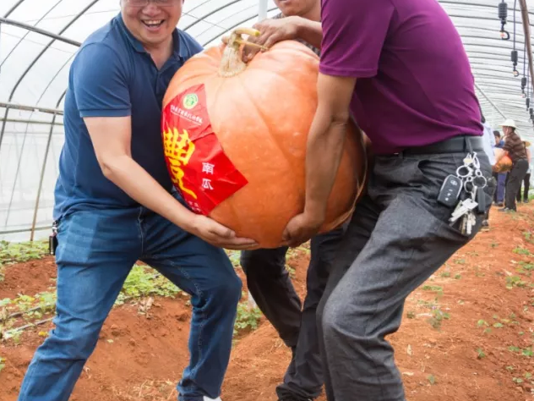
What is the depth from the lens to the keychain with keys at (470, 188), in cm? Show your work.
Edge pixels: (475, 151), (465, 236)
Actual size across the view ≈ 31.5 cm
Apparent size = √((475 - 465)² + (236 - 151)²) = 86 px
Focal length ≈ 670 px
Depth = focal length · actual size / apparent size = 670 · 31.5 / 86 = 245.4 cm
